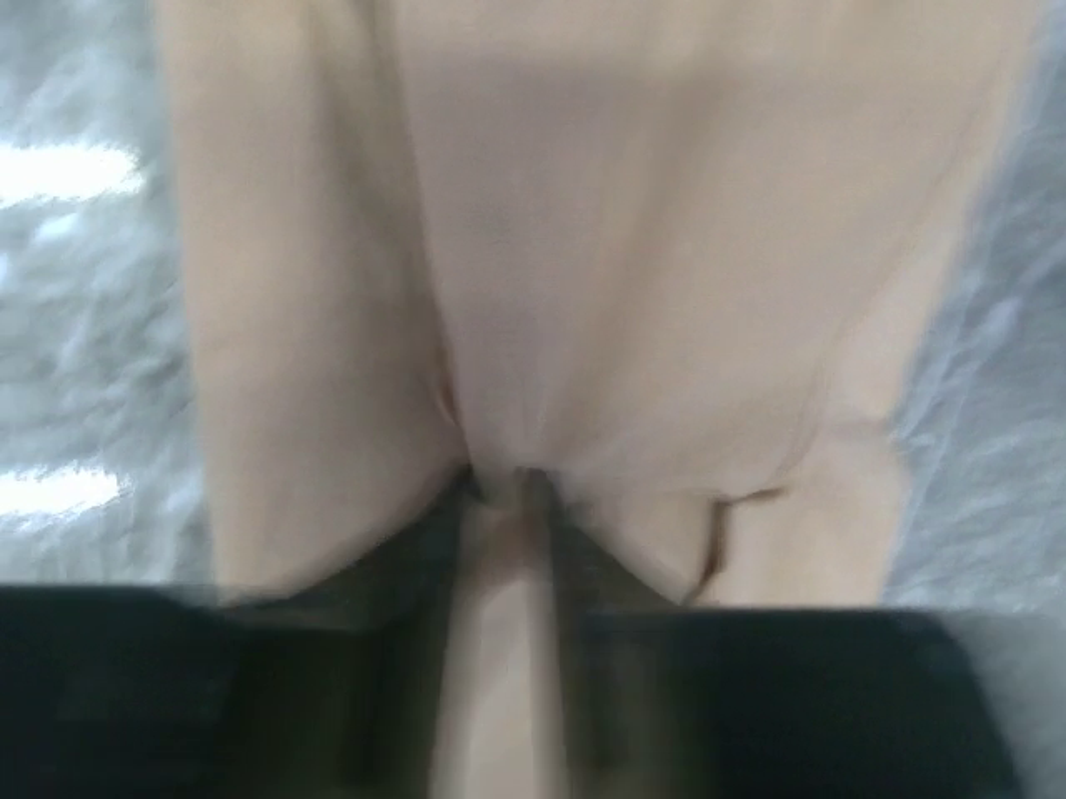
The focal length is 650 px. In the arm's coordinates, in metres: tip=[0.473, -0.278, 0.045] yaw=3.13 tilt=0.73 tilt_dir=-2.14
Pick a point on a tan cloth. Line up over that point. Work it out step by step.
Tan cloth: pixel (672, 237)
Going straight down, the gripper lands at: (477, 455)
Offset right in the picture ≈ 0.051 m
Offset up in the picture ≈ 0.054 m
Picture right, in the arm's axes = (cos(yaw), sin(yaw)) = (cos(3.13), sin(3.13)) = (-1.000, 0.012)
Picture up, in the arm's axes = (-sin(yaw), cos(yaw)) = (-0.012, -1.000)
Move = offset right * picture right + offset up * picture up = 0.051 * (-1.000, 0.012) + 0.054 * (-0.012, -1.000) = (-0.052, -0.053) m
Goal = tip + move = (0.473, -0.278) + (-0.052, -0.053) = (0.421, -0.331) m
Distance to move = sqrt((-0.052)^2 + (-0.053)^2) = 0.074 m
Lined up to begin with (within 0.02 m)? 0.074 >= 0.02, so no
